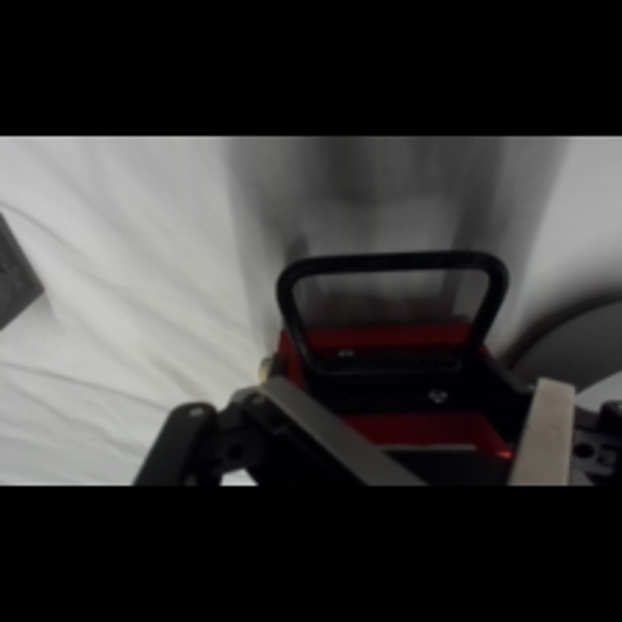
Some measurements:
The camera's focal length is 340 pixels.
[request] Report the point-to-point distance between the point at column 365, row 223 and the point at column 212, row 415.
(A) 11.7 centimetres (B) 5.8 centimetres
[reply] A
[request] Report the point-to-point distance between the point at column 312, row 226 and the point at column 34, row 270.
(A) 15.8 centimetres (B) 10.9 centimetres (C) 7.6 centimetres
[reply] A
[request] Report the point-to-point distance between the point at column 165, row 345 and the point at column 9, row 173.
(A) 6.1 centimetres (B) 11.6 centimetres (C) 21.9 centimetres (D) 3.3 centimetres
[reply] B
